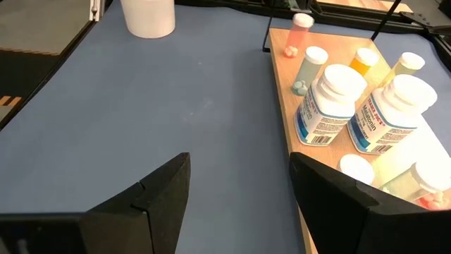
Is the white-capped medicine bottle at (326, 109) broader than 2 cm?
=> yes
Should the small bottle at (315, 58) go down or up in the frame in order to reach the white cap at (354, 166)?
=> down
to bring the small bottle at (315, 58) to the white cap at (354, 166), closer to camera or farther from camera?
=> closer
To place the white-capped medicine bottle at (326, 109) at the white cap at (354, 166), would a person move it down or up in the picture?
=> down
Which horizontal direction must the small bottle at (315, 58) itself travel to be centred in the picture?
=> left
